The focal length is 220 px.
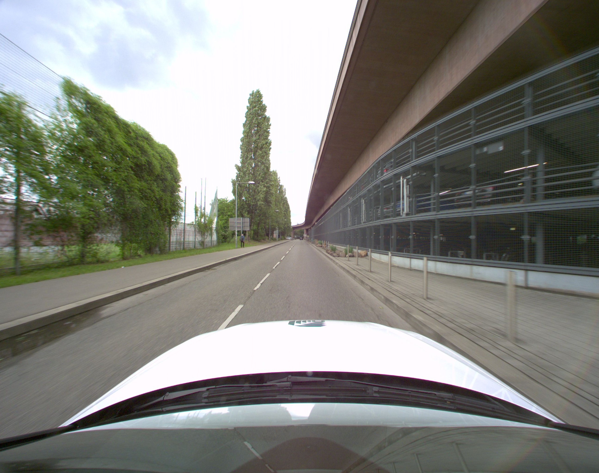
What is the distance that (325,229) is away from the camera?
148 ft

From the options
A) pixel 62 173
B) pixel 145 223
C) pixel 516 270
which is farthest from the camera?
pixel 145 223

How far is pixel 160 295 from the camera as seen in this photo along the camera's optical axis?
20.5ft

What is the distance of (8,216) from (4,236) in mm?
656

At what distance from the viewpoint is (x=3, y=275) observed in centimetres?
751

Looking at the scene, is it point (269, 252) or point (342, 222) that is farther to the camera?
point (342, 222)

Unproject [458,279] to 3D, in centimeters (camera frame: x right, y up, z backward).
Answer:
(532, -151, -772)

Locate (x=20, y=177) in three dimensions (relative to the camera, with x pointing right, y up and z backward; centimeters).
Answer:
(-985, 198, -781)

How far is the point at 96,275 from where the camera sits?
26.0 feet

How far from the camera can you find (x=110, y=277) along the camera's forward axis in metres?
7.66

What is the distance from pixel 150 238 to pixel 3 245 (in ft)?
24.2

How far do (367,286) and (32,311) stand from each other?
746 centimetres

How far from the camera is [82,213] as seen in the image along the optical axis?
9.22 metres

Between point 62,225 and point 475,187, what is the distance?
634 inches

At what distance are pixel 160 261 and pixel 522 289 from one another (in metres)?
15.4

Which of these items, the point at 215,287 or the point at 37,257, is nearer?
the point at 215,287

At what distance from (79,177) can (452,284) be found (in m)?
15.1

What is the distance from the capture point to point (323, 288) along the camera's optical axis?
6803 mm

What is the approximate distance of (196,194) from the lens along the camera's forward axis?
912 inches

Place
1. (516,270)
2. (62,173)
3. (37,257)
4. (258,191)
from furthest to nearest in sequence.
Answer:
(258,191)
(62,173)
(37,257)
(516,270)

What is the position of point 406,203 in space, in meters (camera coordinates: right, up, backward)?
(5.21, 1.57, -11.33)

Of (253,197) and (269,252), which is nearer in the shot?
(269,252)

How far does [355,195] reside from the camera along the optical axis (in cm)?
1992
